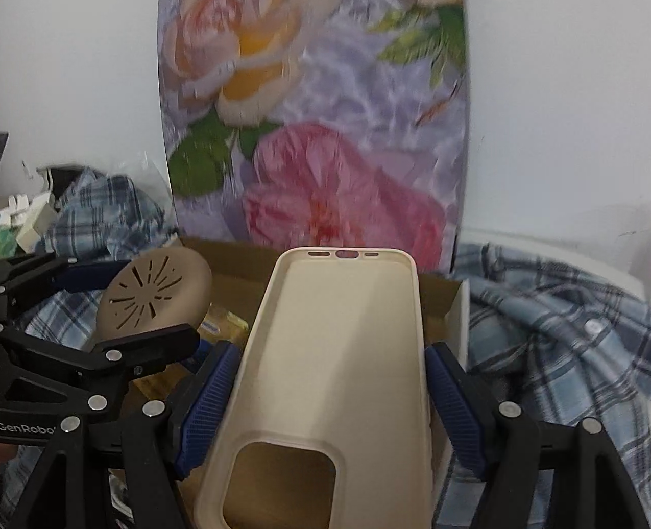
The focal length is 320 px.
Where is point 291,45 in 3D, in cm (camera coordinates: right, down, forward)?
(-2.6, -16.5, 19.4)

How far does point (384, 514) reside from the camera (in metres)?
0.077

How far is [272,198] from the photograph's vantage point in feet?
0.868

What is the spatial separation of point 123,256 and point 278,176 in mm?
187

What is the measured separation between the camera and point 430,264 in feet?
0.748

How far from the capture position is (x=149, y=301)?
0.152 m

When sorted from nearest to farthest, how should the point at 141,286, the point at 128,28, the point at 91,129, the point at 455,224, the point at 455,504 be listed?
the point at 455,504
the point at 141,286
the point at 455,224
the point at 128,28
the point at 91,129

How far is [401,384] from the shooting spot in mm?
115

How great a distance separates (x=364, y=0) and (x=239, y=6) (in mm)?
111

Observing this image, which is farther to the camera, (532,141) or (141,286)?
(532,141)

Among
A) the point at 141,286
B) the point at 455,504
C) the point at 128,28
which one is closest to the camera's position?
the point at 455,504

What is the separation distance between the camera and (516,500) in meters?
0.042

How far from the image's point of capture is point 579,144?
7.53 inches

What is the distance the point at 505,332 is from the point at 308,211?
175mm

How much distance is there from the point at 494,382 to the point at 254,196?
23.9cm

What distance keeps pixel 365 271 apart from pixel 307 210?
0.109m

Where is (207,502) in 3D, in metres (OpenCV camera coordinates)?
(-0.039, 0.078, 0.076)

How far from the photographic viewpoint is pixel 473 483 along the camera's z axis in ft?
0.406

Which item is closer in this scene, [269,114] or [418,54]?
[418,54]

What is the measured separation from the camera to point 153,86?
30.3cm

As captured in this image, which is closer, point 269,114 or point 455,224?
point 455,224

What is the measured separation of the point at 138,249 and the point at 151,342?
0.215 m

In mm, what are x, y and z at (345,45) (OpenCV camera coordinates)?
(14, -152, 180)
